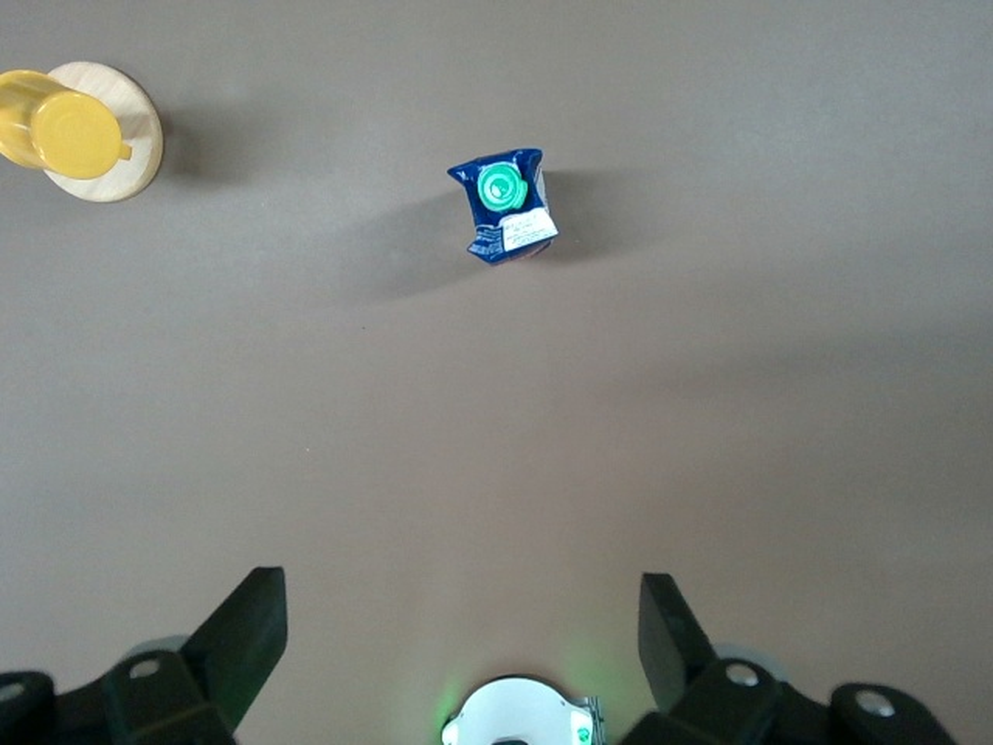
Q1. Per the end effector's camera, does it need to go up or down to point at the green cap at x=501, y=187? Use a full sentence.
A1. For the fingers to point right at the green cap at x=501, y=187, the wrist-cam view says move up.

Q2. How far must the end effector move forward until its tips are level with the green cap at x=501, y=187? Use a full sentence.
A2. Projected onto the approach axis, the distance from the fingertips to the green cap at x=501, y=187 comes to 10.7 inches.

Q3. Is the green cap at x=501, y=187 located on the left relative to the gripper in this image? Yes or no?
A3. No

